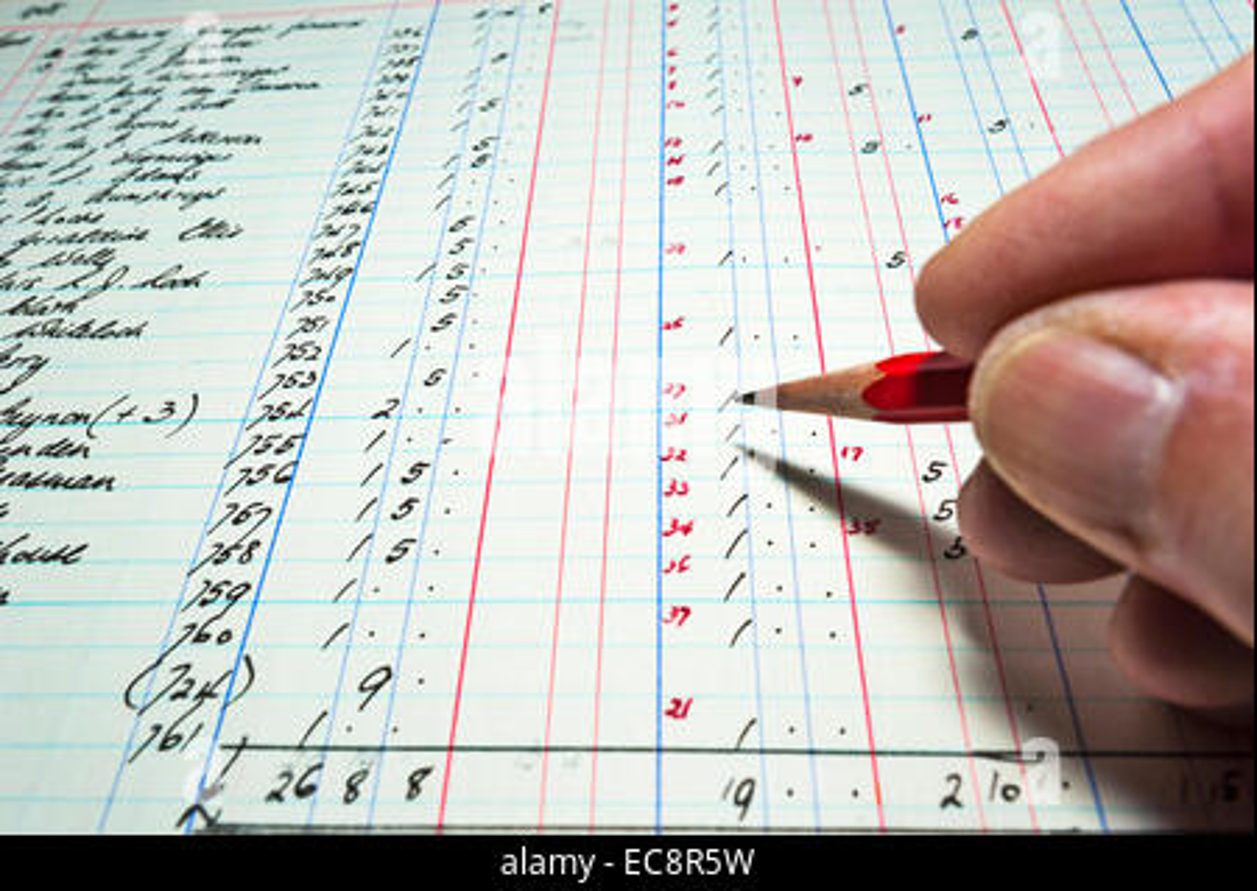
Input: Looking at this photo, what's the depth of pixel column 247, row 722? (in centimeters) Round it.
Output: 14 cm
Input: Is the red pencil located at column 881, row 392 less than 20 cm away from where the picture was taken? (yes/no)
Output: yes
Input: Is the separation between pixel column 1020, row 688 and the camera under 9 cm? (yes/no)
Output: no
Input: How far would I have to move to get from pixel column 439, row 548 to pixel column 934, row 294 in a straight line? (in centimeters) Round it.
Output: 7 cm
